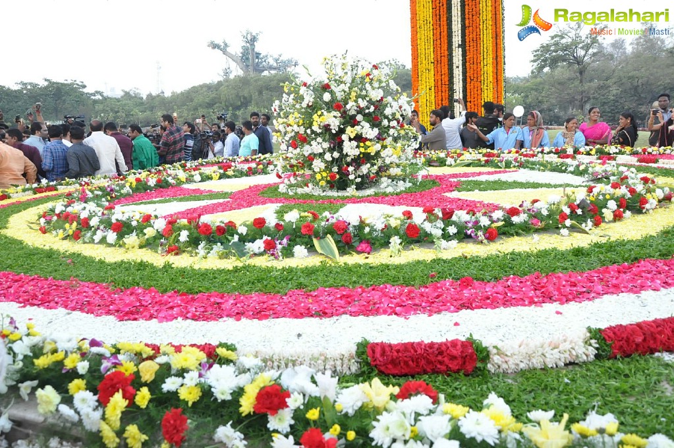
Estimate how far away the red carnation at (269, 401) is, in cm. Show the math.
Endpoints: (255, 396), (290, 396)
Actual size ≈ 12.1 cm
Size in pixels = 290 - 255 = 35 px
Focal length ≈ 560 px
Depth = focal length · actual size / size in pixels = 560 · 12.1 / 35 = 193.6 cm
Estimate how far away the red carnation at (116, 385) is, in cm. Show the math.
Endpoints: (97, 389), (135, 389)
Actual size ≈ 14.1 cm
Size in pixels = 135 - 97 = 38 px
Depth = focal length · actual size / size in pixels = 560 · 14.1 / 38 = 207.8 cm
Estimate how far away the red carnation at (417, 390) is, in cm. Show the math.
Endpoints: (396, 394), (438, 398)
Actual size ≈ 15.8 cm
Size in pixels = √((438 - 396)² + (398 - 394)²) = 42 px
Depth = focal length · actual size / size in pixels = 560 · 15.8 / 42 = 210.7 cm
